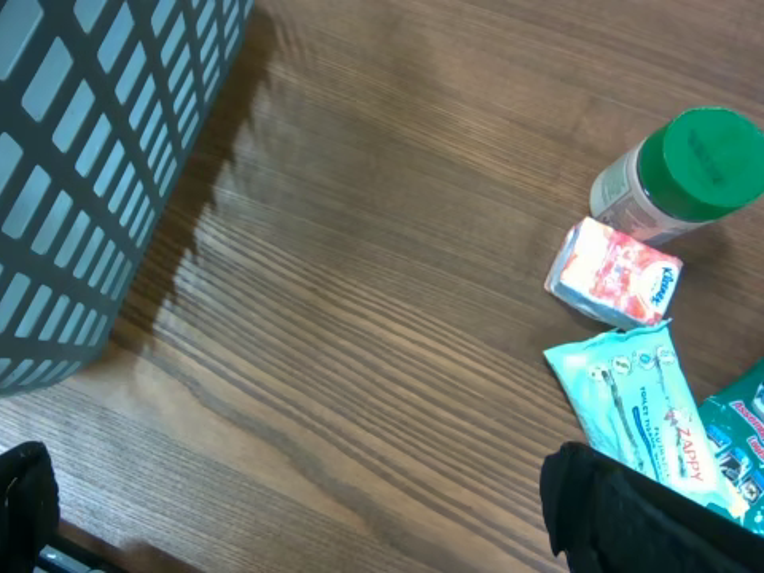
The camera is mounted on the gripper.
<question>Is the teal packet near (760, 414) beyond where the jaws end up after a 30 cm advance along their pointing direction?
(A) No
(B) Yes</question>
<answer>A</answer>
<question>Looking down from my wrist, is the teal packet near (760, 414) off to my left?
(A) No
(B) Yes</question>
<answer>A</answer>
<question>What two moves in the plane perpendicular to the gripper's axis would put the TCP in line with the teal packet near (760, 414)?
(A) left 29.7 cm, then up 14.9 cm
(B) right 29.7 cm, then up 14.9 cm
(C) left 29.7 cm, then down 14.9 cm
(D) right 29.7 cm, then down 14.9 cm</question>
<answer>D</answer>
